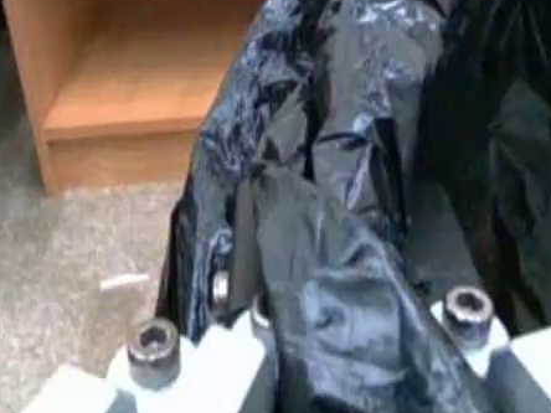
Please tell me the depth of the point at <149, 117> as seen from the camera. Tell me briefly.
Estimated at 68.5 cm.
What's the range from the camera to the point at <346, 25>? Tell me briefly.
11.5 cm.
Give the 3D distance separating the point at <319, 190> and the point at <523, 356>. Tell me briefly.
Straight line: 3.6 cm.
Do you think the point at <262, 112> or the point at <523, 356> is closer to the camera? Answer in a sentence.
The point at <523, 356> is closest.
